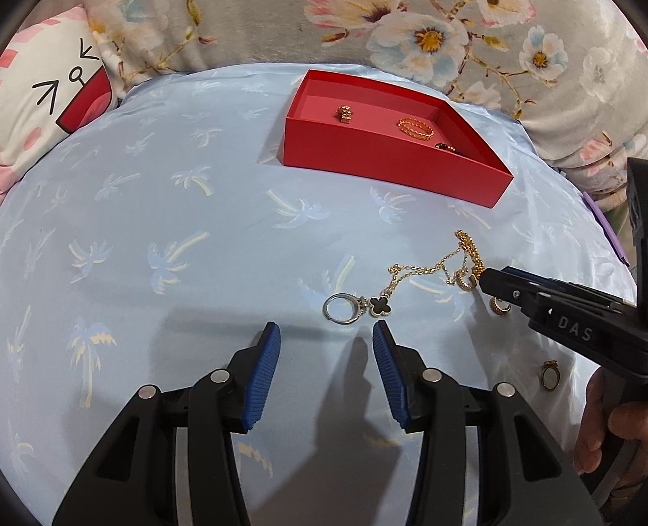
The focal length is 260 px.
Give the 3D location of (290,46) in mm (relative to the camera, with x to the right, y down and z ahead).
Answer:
(-68, -438, 381)

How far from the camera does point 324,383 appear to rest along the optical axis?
118 millimetres

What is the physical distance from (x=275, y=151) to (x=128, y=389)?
0.788ft

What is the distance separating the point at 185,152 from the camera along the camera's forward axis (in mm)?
224

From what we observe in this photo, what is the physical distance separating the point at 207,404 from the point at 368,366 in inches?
3.44

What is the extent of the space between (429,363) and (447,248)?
0.332ft

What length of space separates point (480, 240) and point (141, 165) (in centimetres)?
34.3

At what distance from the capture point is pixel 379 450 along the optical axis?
99 mm

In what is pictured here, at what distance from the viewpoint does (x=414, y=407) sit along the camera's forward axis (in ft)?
0.217

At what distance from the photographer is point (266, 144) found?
0.250 m

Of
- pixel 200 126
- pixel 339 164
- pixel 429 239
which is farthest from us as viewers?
pixel 200 126

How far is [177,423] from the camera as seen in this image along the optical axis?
0.061m

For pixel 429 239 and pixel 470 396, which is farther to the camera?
pixel 429 239

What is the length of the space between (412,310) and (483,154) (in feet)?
0.823

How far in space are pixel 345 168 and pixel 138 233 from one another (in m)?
0.185

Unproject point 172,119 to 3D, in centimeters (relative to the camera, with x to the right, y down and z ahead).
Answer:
(-21.3, -20.0, 27.3)

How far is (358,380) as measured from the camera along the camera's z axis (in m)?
0.121

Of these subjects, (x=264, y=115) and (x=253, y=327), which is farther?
(x=264, y=115)

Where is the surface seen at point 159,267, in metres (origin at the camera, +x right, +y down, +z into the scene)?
(-0.104, 0.003, 0.140)

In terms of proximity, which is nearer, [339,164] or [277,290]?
[277,290]

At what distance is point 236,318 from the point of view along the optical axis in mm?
131

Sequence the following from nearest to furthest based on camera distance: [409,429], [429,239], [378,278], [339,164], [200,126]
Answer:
[409,429] → [378,278] → [429,239] → [339,164] → [200,126]

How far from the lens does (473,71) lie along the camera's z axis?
40.2 centimetres
